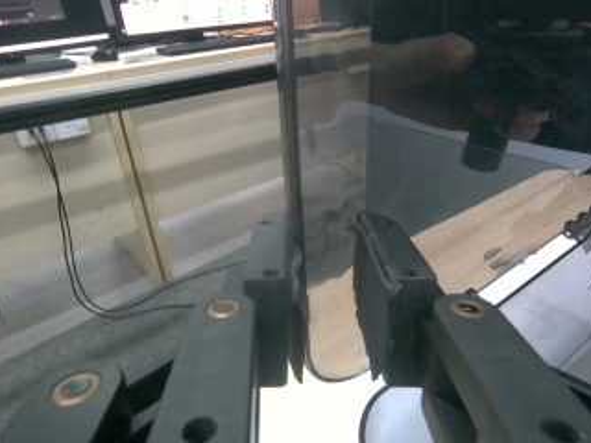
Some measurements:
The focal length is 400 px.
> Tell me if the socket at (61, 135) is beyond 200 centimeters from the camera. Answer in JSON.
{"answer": false}
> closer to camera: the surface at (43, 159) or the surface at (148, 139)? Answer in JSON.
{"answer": "surface at (43, 159)"}
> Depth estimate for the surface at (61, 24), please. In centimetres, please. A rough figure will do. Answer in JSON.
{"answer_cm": 124}
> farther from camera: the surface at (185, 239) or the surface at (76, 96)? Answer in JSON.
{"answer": "surface at (185, 239)"}
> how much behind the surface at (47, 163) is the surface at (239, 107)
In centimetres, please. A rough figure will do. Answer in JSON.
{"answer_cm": 32}
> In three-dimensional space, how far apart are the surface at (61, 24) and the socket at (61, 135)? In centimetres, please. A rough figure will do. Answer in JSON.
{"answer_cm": 46}
